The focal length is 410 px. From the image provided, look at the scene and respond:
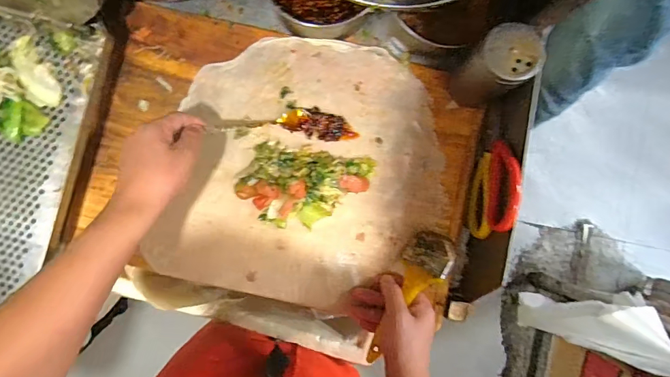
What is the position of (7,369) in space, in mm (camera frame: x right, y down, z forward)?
(-224, 124, 270)

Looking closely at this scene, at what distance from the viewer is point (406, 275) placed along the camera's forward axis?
0.522m

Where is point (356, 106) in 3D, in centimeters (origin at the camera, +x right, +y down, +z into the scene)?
(2.6, -10.6, 53.6)

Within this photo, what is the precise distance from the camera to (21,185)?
463 millimetres

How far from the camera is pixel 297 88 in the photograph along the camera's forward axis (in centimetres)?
52.7

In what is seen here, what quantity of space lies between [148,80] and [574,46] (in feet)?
2.414

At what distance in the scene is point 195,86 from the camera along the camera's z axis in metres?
0.512

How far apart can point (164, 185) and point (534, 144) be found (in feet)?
4.014

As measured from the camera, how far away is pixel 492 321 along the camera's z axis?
4.560 feet

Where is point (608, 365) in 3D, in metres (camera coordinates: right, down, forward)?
(0.610, 0.396, 1.002)

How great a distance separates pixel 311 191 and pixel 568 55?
602 millimetres

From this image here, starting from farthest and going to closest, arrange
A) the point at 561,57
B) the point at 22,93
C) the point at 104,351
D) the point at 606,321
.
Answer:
the point at 104,351
the point at 606,321
the point at 561,57
the point at 22,93

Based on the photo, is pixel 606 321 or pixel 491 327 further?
pixel 491 327

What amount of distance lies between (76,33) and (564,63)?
825mm

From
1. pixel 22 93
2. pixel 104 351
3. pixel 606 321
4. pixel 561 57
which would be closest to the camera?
pixel 22 93

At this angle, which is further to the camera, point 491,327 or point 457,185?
point 491,327

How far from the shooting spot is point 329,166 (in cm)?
50.8

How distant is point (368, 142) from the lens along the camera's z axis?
54.2 cm

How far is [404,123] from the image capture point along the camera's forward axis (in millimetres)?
539

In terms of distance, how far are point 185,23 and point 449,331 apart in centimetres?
130.5

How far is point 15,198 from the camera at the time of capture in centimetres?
46.4

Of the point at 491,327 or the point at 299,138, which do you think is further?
the point at 491,327

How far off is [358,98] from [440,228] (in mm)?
200
